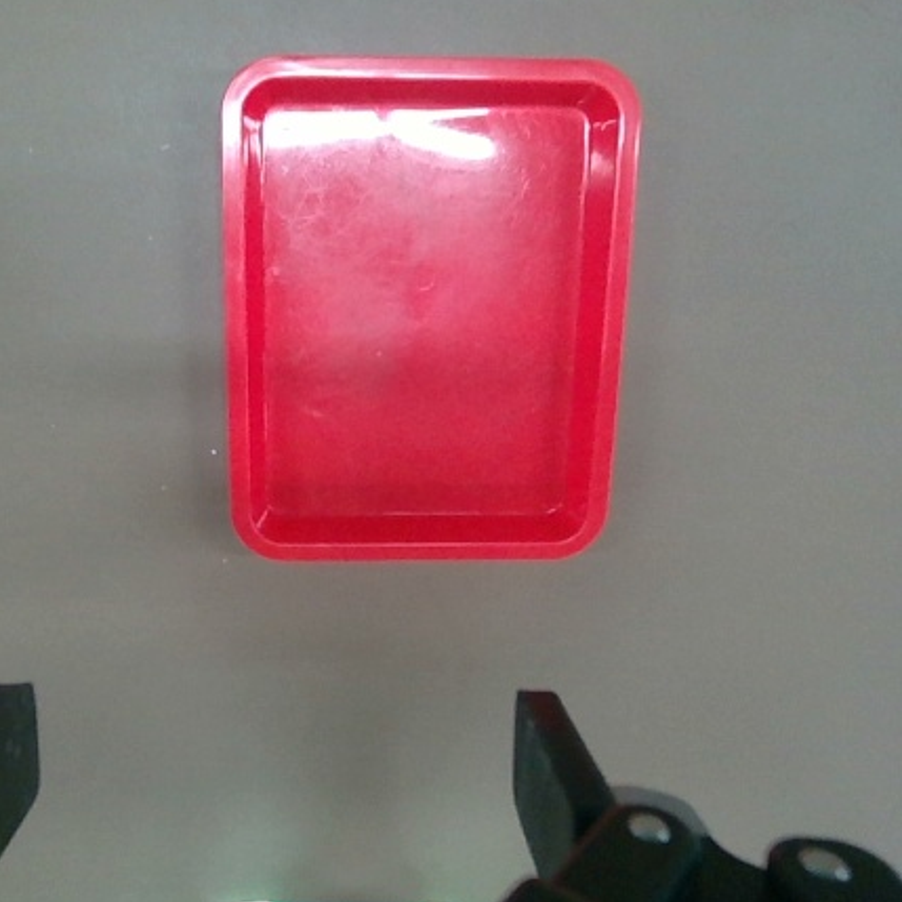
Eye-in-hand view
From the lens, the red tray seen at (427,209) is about 54.6 cm away.
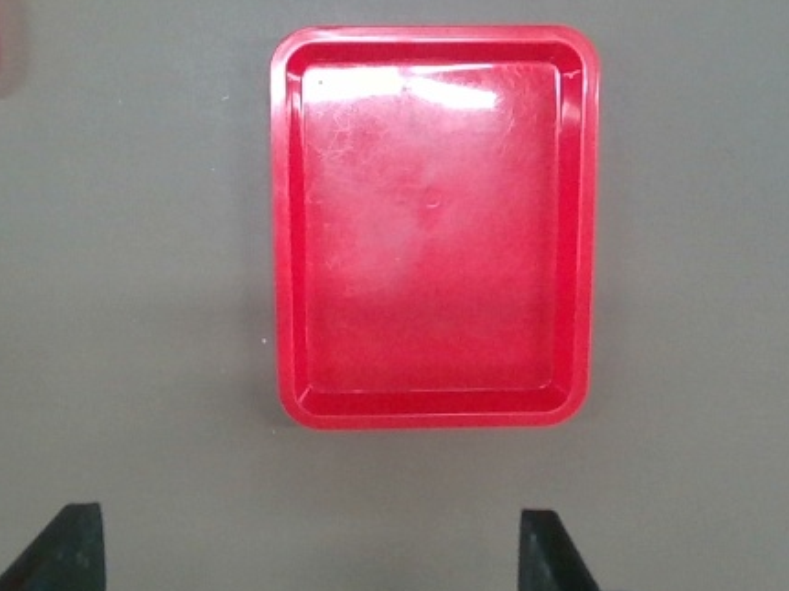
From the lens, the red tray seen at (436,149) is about 59.9 cm away.
